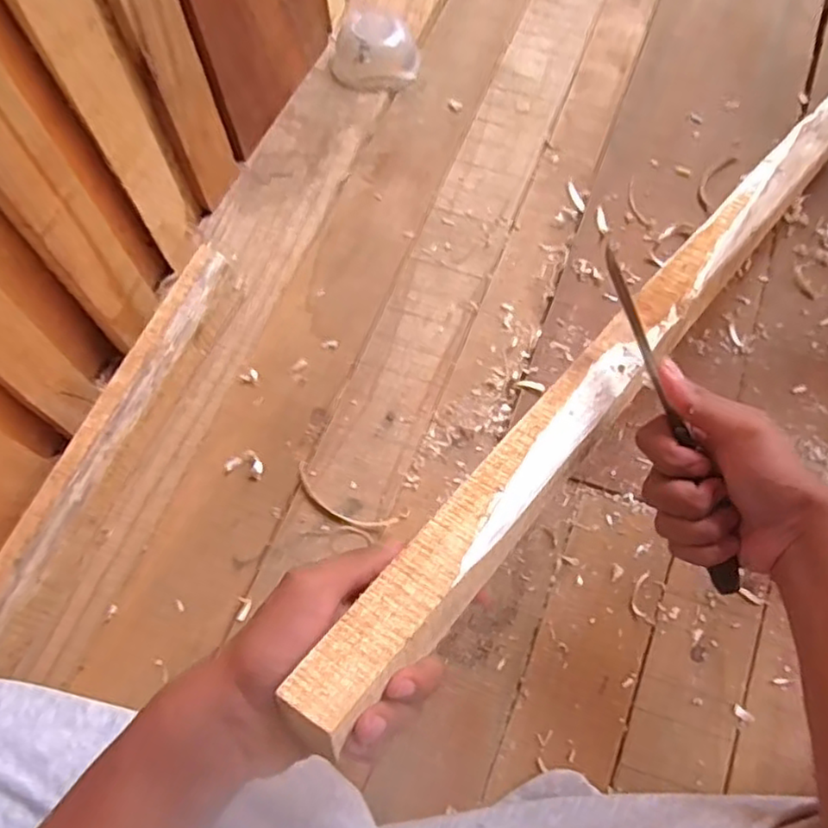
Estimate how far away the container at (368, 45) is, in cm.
77.1
